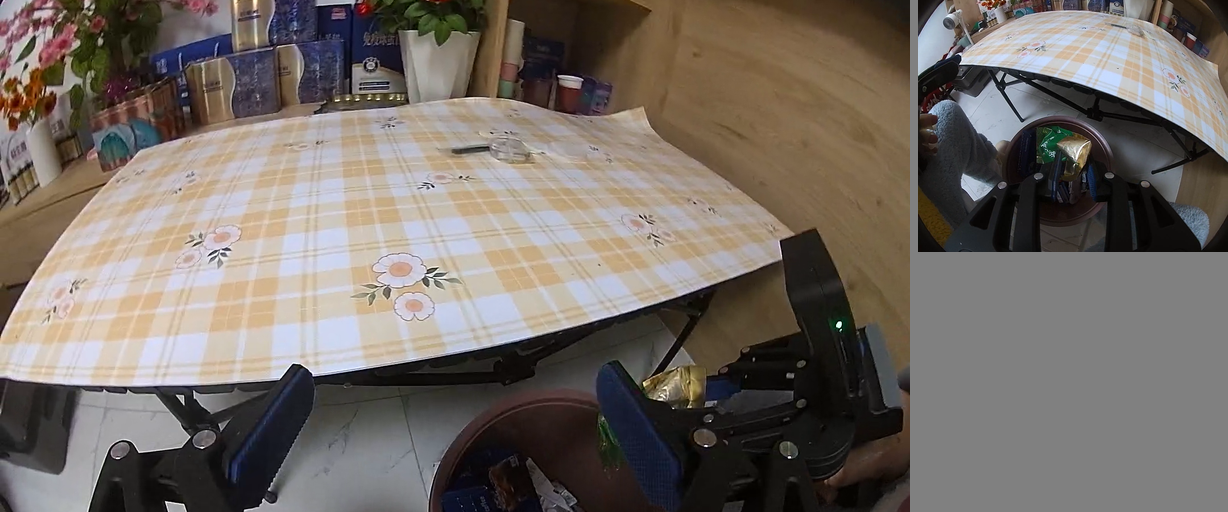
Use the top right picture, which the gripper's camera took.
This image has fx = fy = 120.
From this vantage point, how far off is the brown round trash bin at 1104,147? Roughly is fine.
26 cm.
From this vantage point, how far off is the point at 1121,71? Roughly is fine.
15 cm.
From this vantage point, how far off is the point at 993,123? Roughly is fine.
69 cm.
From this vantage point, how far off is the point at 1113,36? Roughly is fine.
21 cm.
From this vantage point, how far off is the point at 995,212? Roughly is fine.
4 cm.
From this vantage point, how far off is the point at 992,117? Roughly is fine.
71 cm.
